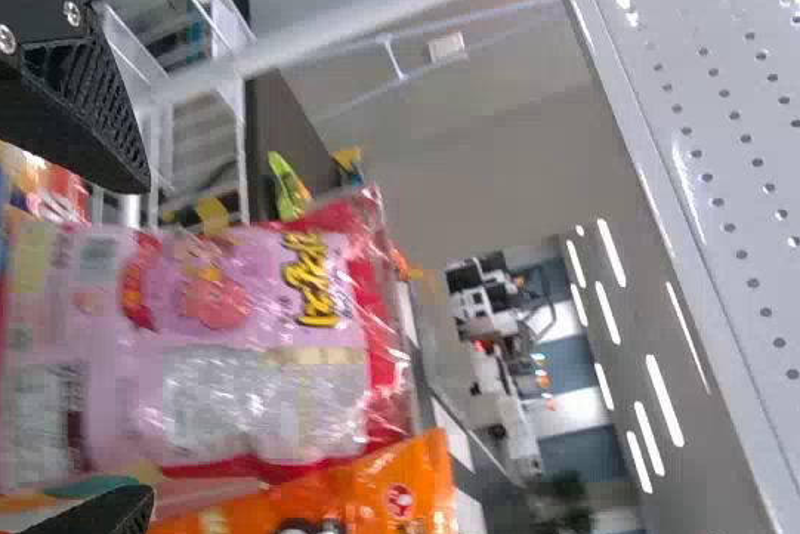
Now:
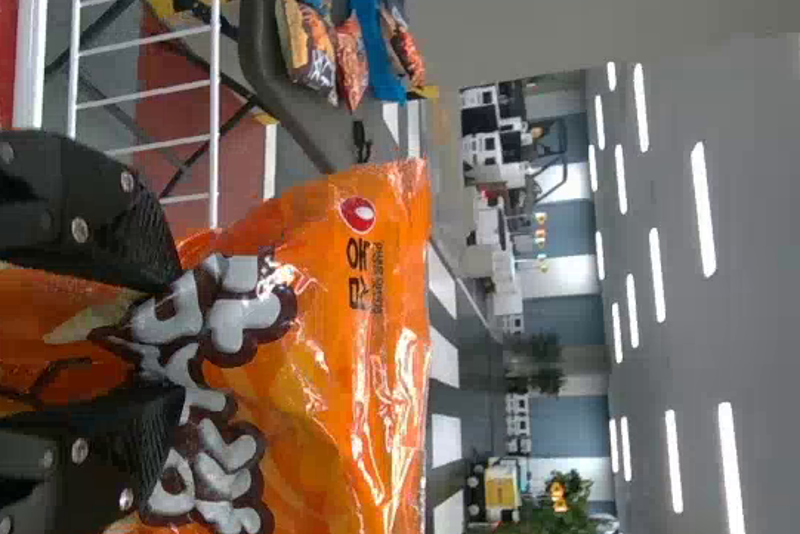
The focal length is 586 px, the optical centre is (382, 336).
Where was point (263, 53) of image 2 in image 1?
hidden
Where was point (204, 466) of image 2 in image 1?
out of view
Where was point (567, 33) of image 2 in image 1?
[527, 211]
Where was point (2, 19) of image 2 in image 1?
hidden
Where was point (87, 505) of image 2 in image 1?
out of view
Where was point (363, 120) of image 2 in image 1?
hidden
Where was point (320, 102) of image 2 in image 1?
hidden
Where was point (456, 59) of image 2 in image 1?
[434, 244]
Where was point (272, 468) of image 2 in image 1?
out of view
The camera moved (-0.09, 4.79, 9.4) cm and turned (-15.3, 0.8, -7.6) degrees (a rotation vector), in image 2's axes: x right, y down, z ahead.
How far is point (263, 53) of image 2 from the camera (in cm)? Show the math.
Match in image 1: hidden, so can't triangulate
Depth by eye ≈ 94.6 cm
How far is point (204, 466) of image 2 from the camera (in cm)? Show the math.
Match in image 1: out of view, so can't triangulate
Depth by eye ≈ 15.9 cm
